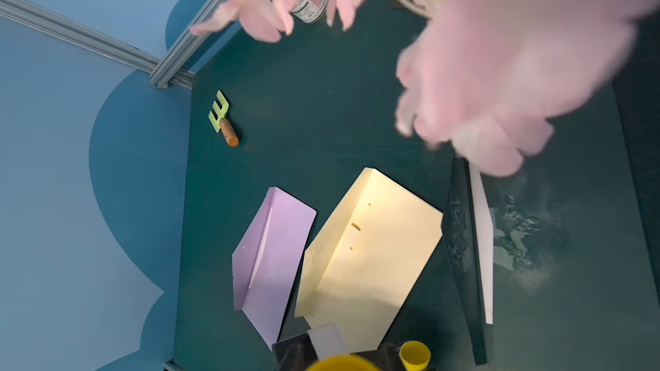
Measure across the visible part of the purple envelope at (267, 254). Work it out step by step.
Actual size ~ 21.8 cm
Edge pixels: (248, 318), (286, 193)
Apparent size = sqrt((286 - 248)**2 + (318 - 193)**2) = 131 px
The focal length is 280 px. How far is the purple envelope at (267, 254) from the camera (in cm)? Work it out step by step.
Distance = focal length * actual size / apparent size = 280 * 21.8 / 131 = 46.6 cm
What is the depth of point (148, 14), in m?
0.641
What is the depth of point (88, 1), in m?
0.603
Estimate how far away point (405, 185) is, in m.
0.325
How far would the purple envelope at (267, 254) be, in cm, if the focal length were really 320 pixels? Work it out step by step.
Distance = focal length * actual size / apparent size = 320 * 21.8 / 131 = 53.3 cm
